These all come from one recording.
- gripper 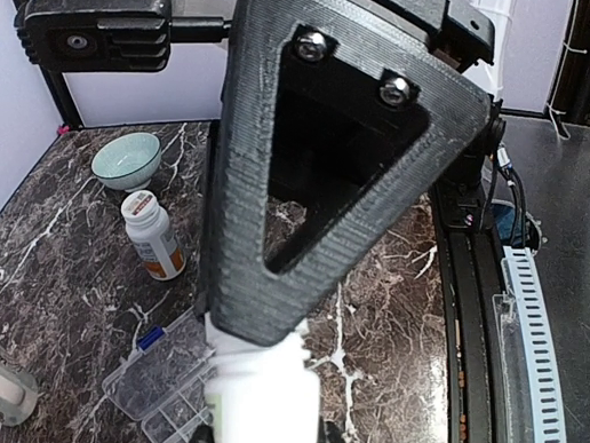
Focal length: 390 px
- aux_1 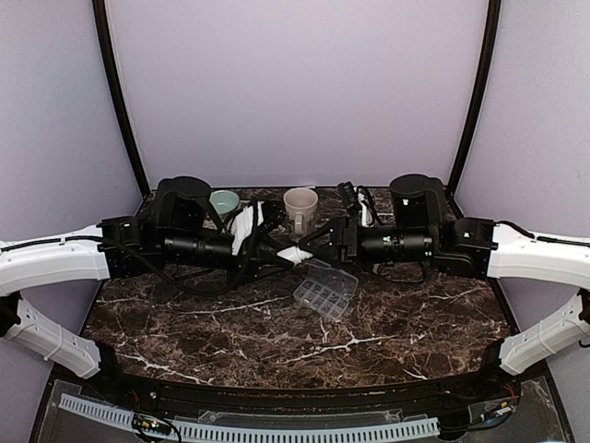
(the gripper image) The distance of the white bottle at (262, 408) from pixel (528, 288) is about 0.43 m.
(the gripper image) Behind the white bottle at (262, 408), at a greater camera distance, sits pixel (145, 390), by 0.28 m.
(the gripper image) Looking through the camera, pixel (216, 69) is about 0.68 m away.
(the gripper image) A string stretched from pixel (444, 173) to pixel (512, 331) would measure 0.23 m.
